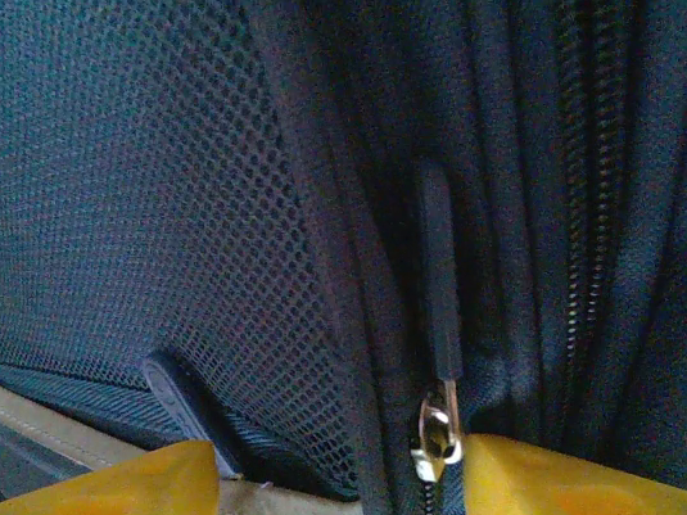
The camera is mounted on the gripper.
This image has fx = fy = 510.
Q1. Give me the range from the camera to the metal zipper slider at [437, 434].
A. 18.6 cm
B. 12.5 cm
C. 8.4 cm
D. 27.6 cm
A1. C.

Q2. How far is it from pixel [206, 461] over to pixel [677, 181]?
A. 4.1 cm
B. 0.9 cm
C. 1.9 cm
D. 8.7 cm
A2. D.

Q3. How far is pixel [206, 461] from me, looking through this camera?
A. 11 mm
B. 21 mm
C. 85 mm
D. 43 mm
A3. C.

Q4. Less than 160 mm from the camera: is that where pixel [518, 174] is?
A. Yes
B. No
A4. A.

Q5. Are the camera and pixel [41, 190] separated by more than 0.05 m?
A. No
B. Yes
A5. B.

